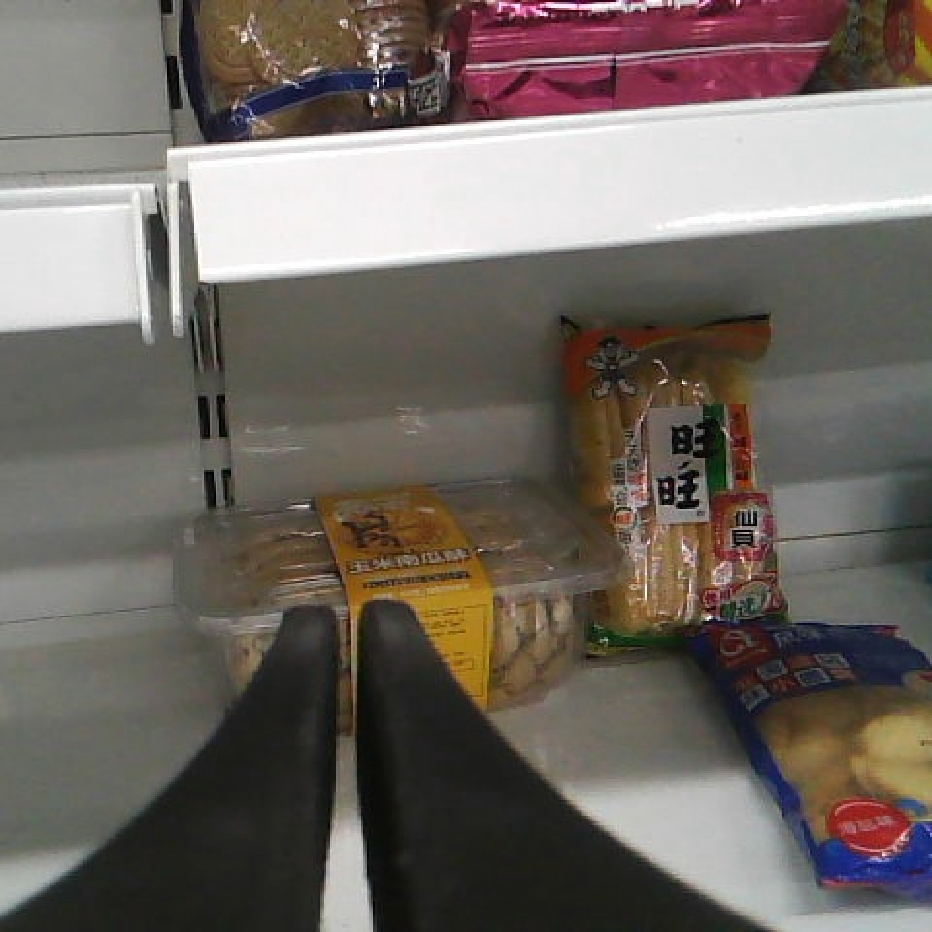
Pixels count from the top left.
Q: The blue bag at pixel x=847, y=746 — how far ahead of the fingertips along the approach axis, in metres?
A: 0.251 metres
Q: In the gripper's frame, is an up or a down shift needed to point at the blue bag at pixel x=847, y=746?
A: Down
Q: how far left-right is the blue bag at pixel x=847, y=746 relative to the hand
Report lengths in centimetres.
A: Right 22.9 centimetres
